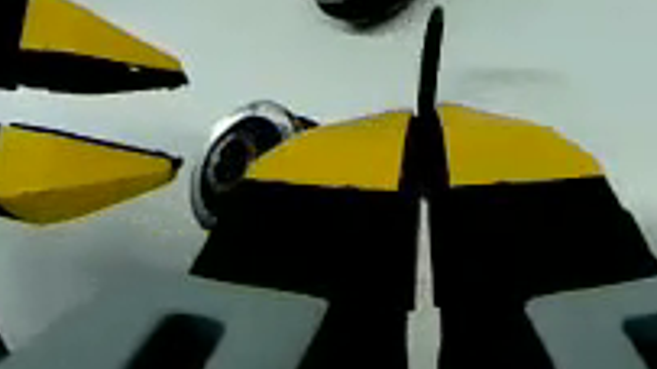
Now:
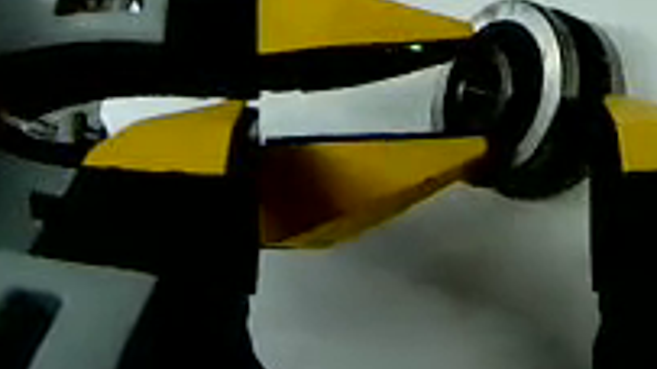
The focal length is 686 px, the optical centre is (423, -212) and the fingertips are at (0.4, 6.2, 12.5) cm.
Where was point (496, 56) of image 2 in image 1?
[248, 142]
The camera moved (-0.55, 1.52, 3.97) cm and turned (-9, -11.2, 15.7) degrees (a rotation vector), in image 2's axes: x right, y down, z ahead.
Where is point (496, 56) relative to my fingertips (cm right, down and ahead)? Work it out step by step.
In image 1: (248, 142)
Lens distortion: too large to triangulate
Depth by eye: about 13.2 cm
Right of the camera: about 1.5 cm
Down from the camera: about 5.5 cm
Offset = (right, down, depth) - fingertips = (1.5, 5.5, 13.2) - (0.4, 6.2, 12.5) = (1.1, -0.7, 0.7) cm
Between the fingers? maybe
